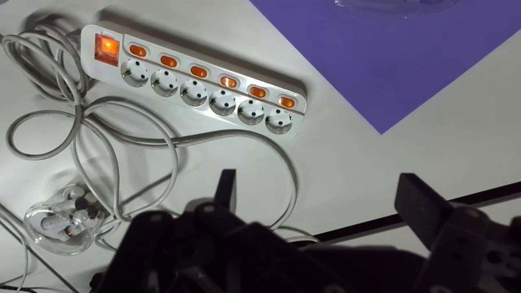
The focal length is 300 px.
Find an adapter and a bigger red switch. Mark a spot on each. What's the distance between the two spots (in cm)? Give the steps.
Adapter: pixel (181, 75), depth ~ 40.4 cm
Bigger red switch: pixel (107, 49), depth ~ 39.3 cm
Gap across the image ~ 10.0 cm
Depth gap = 40.4 - 39.3 = 1.1 cm
Distance = sqrt(gap across the image**2 + depth gap**2) = sqrt(10.0**2 + 1.1**2) = 10.1 cm
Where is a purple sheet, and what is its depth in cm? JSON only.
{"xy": [366, 81], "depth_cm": 43.2}
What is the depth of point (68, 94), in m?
0.45
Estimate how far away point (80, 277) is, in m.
0.69
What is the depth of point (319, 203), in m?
0.55
